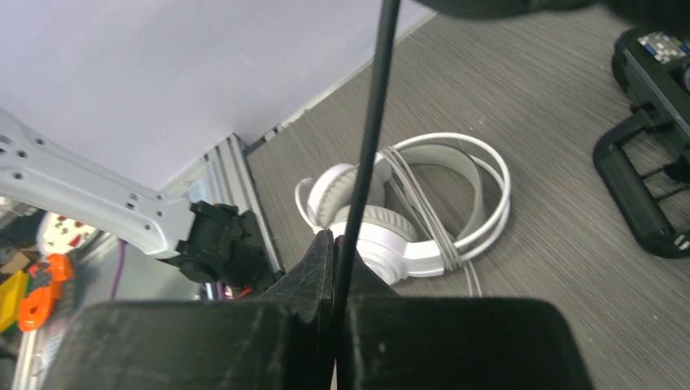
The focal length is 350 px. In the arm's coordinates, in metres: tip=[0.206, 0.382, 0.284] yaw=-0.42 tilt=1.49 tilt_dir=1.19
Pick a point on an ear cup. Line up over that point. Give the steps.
Ear cup: pixel (382, 217)
Where the gripper would land: (453, 354)
Error right in the picture ~ -0.033 m
Error up in the picture ~ 0.117 m
Picture right, in the arm's axes = (cos(yaw), sin(yaw)) = (cos(-0.42), sin(-0.42)) = (0.913, -0.408)
Picture up, in the arm's axes = (-sin(yaw), cos(yaw)) = (0.408, 0.913)
Move = error right * picture right + error up * picture up = -0.033 * (0.913, -0.408) + 0.117 * (0.408, 0.913) = (0.018, 0.120) m
New position = tip + move = (0.206, 0.382) + (0.018, 0.120) = (0.224, 0.502) m
Distance to move = sqrt(0.018**2 + 0.120**2) = 0.121 m
Lined up already (within 0.02 m)? 0.121 >= 0.02, so no
